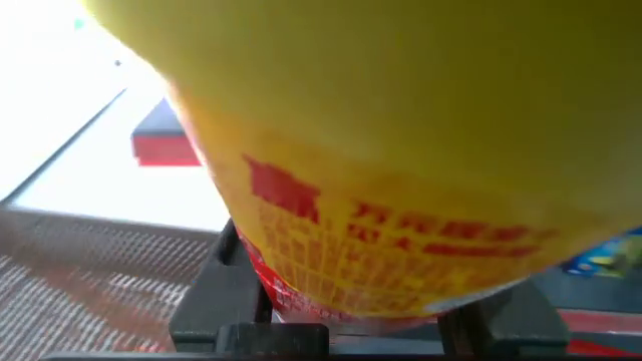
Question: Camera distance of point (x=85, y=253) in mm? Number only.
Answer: 405

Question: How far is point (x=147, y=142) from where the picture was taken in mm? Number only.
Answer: 429

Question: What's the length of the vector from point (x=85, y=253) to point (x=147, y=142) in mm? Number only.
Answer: 156

